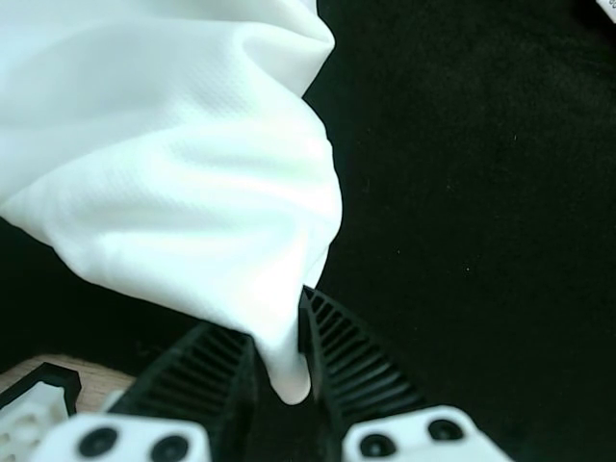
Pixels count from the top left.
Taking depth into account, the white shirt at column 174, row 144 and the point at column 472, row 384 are 18.8 cm apart.
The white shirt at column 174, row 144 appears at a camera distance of 12.6 cm.
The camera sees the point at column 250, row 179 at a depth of 13.1 cm.
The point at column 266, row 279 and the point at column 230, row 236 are 1.7 cm apart.
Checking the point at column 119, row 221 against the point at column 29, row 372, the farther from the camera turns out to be the point at column 29, row 372.
